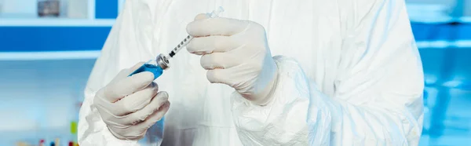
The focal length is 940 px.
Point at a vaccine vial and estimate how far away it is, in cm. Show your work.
Location: (154, 66)
Edges: (129, 75), (168, 61)
Apparent span = √((168 - 129)² + (75 - 61)²) = 41 px
True span ≈ 6.0 cm
Depth = focal length × true span / apparent span = 940 × 6.0 / 41 = 137.6 cm
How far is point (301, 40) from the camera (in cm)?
148.3
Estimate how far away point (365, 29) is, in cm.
146.2
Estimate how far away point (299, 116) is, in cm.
128.8
